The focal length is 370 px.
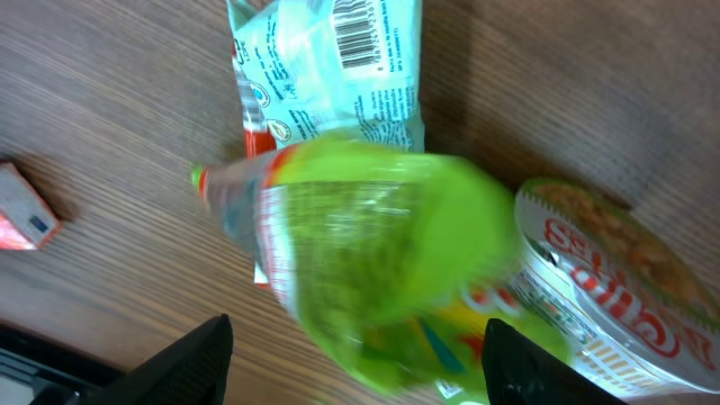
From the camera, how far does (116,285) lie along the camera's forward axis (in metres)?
0.28

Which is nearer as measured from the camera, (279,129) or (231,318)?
(279,129)

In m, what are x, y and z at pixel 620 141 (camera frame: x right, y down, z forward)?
(0.123, -0.028, 0.168)

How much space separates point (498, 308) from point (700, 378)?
0.204 ft

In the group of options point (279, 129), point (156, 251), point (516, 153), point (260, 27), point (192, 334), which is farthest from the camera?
point (156, 251)

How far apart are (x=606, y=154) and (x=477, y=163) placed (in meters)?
0.06

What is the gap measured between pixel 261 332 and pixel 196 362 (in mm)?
225

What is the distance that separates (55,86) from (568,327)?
273 mm

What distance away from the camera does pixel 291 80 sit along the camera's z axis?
0.14 meters

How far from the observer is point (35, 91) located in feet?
0.66

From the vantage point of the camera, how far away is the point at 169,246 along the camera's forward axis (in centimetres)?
25.1

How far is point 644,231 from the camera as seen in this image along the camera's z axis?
0.565ft

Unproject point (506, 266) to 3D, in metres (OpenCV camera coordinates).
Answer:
(0.058, 0.025, 0.141)

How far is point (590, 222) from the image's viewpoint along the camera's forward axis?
153mm

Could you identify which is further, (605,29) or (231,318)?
(231,318)

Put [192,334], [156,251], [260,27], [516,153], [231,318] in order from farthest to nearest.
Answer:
[231,318] > [156,251] > [516,153] > [260,27] > [192,334]

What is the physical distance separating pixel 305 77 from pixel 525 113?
0.339 feet

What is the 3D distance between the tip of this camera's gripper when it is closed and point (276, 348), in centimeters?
22.5

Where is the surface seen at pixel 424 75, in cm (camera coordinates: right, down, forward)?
(3.1, -5.7, 16.6)

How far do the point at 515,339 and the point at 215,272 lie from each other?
22.5 centimetres

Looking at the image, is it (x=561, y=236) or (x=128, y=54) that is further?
(x=128, y=54)

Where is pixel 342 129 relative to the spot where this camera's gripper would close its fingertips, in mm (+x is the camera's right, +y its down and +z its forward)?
(-5, -63, 48)

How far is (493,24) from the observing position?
15.1 centimetres

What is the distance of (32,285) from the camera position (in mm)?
300

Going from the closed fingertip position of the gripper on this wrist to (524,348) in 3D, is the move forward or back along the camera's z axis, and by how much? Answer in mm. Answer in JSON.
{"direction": "back", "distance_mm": 21}

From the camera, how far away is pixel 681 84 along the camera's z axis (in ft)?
0.50

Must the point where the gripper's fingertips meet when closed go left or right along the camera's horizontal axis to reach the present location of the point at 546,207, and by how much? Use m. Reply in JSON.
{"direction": "right", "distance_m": 0.078}
